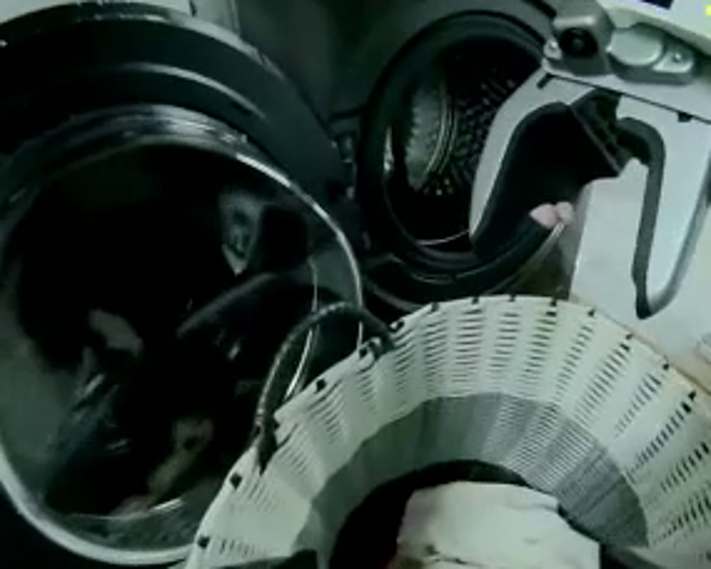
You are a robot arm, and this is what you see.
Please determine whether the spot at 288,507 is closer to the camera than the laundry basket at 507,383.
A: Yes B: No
A
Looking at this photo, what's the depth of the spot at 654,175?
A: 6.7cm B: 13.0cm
B
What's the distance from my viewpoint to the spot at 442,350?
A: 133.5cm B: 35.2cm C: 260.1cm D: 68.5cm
B
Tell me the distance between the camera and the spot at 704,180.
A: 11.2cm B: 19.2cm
A
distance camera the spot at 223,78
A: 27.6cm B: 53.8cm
A
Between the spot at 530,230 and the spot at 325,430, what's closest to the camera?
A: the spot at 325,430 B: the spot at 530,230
A
